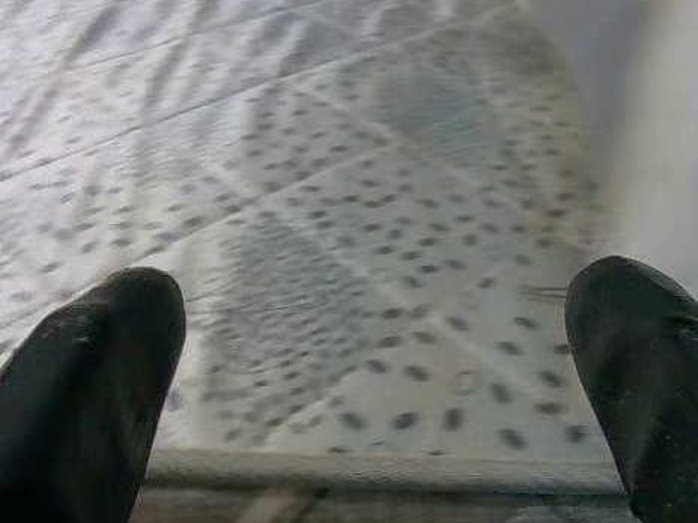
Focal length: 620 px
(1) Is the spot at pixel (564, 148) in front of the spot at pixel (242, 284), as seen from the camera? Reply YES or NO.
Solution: NO
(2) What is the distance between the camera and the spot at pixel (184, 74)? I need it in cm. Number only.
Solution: 40.4
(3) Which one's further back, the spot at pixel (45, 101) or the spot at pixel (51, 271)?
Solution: spot at pixel (45, 101)
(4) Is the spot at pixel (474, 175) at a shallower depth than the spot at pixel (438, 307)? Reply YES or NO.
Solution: NO
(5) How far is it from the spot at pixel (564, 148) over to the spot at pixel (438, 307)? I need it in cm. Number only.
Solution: 16.5
